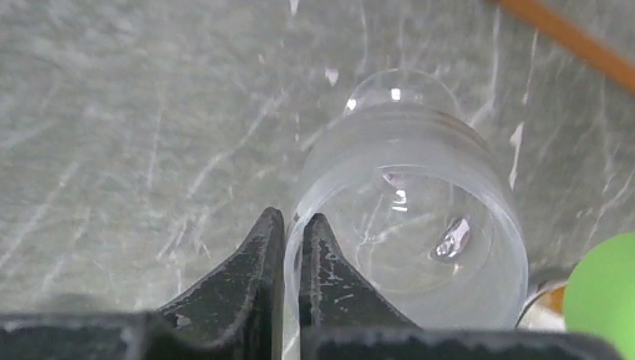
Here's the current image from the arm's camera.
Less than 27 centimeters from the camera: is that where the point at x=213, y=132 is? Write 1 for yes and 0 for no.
0
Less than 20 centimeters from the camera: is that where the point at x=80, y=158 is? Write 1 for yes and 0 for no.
0
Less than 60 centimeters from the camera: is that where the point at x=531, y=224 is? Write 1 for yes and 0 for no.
1
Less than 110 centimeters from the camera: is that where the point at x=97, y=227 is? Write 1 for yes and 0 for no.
1
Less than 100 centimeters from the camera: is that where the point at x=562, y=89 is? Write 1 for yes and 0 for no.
1
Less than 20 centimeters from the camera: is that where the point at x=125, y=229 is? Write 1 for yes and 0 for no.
0
